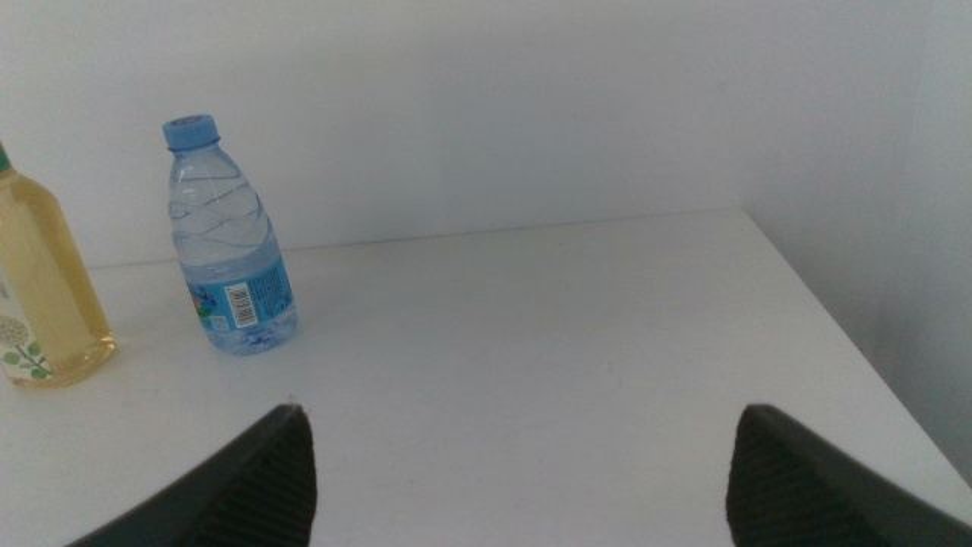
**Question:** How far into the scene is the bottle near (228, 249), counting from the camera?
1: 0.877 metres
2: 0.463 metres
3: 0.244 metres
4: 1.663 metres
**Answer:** 2

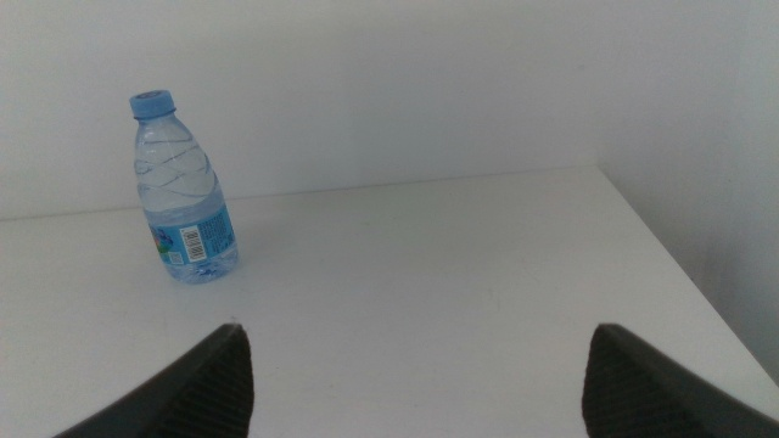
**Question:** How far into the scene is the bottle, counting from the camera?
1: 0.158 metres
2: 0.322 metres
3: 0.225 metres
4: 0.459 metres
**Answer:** 4

